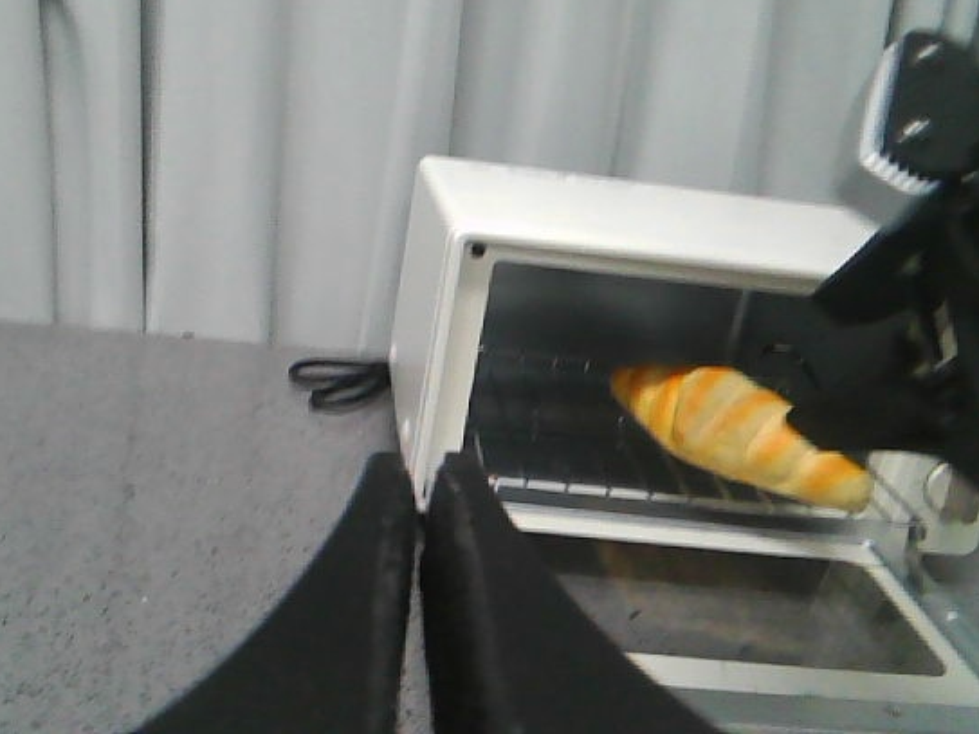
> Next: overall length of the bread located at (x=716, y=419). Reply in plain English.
A ruler laid along the bread located at (x=716, y=419) would read about 0.158 metres.
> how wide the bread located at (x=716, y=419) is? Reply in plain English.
The width across the bread located at (x=716, y=419) works out to 0.053 metres.
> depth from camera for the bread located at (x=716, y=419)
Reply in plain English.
The z-distance from the camera to the bread located at (x=716, y=419) is 0.490 metres.
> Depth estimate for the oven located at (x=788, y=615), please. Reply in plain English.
The distance from the camera to the oven located at (x=788, y=615) is 0.515 metres.
